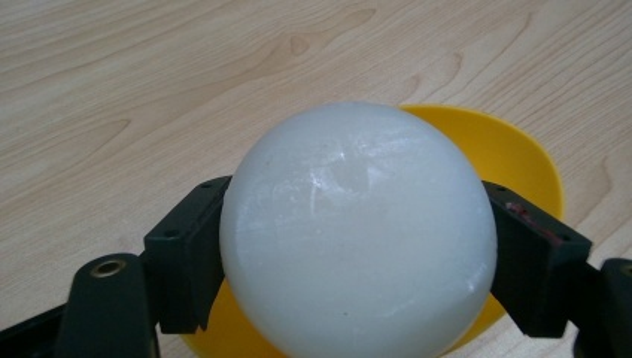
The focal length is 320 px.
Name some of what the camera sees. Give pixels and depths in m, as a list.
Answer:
- white ball (358,230): 0.064 m
- yellow bowl (514,157): 0.113 m

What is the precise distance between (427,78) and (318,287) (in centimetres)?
16.3

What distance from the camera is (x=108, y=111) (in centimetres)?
17.4

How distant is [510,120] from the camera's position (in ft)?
0.587

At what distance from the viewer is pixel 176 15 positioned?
202mm

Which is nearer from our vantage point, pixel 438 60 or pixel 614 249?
pixel 614 249

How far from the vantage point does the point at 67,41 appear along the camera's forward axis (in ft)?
0.628

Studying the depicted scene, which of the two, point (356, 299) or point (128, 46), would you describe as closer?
point (356, 299)

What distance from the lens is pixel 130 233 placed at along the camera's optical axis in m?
0.150

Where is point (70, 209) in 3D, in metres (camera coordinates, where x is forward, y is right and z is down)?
(0.153, -0.117, 0.014)

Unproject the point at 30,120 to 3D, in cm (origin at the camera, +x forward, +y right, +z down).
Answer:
(17.1, -15.2, -3.1)

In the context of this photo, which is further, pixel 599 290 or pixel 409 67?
pixel 409 67

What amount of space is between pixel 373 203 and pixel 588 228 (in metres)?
0.152

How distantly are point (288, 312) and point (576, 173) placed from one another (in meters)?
0.178

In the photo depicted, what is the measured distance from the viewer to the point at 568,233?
0.066m

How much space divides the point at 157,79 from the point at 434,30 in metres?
0.170

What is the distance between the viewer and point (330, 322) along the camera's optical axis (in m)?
0.061

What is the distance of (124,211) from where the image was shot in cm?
15.3
